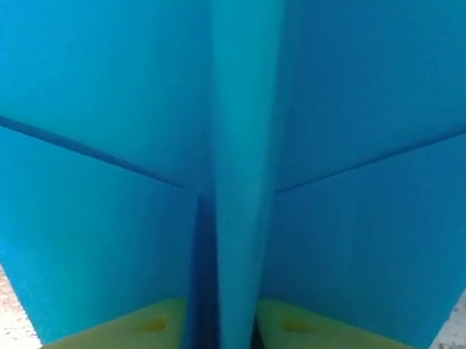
How far laterally do the gripper fingers have to travel to be aligned with the paper plane at pixel <81, 21>? Report lengths in metres.
Best guess: 0.023 m to the left.
Using the camera on my hand, how far up or down is the paper plane at pixel <81, 21> from where I point? Report lengths in metres.
Around 0.051 m up, I think.
